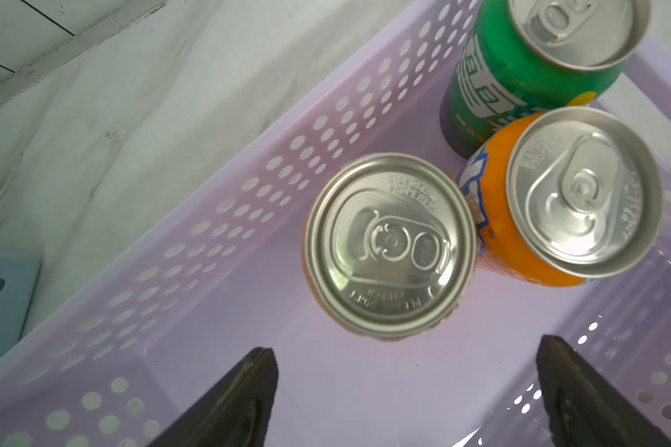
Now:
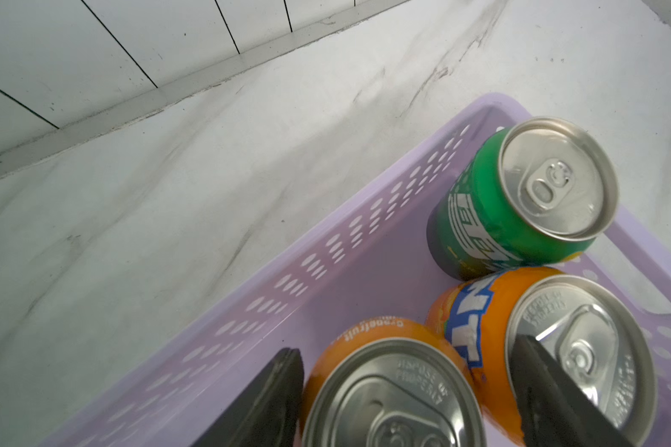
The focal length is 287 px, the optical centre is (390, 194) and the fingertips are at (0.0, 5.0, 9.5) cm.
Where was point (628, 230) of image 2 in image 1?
[662, 73]
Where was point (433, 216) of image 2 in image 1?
[446, 93]
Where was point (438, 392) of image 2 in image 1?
[429, 199]
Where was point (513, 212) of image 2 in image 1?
[521, 44]
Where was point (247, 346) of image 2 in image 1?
[259, 236]
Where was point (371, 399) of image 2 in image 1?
[363, 208]
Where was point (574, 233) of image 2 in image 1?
[592, 64]
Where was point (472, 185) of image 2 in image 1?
[479, 23]
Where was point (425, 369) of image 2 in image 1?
[416, 182]
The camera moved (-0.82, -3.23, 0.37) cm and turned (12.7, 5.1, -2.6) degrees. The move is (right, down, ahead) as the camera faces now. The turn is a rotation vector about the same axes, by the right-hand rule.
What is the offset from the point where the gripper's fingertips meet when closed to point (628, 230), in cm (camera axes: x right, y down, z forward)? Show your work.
Match in image 1: (662, 73)
Lens distortion: small, but non-square pixels can throw off triangulation
Depth by eye ≈ 15.2 cm
Right of the camera = (x - centre x) · depth / focal length = (628 - 390) · 15.2 / 287 = 12.6 cm
Down from the camera = (y - centre y) · depth / focal length = (230 - 194) · 15.2 / 287 = 1.9 cm
Offset = (right, down, depth) - fingertips = (12.6, 1.9, 15.2) - (0.0, 5.0, 9.5) = (12.6, -3.1, 5.7) cm
Is that point where the fingertips would close? no
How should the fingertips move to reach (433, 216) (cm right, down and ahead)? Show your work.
Match in image 1: (446, 93)
Lens distortion: small, but non-square pixels can throw off triangulation
Depth by eye ≈ 19.2 cm
Right of the camera ≈ 2.9 cm
Down from the camera ≈ 1.3 cm
Offset = (right, down, depth) - fingertips = (2.9, 1.3, 19.2) - (0.0, 5.0, 9.5) = (2.9, -3.7, 9.7) cm
Is that point where the fingertips would close? no
